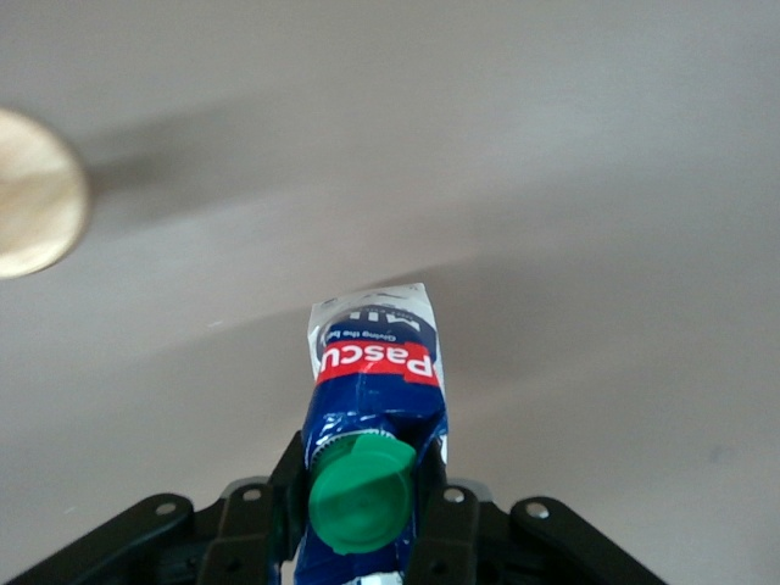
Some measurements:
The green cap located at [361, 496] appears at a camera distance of thirteen centimetres.
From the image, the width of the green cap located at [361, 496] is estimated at three centimetres.
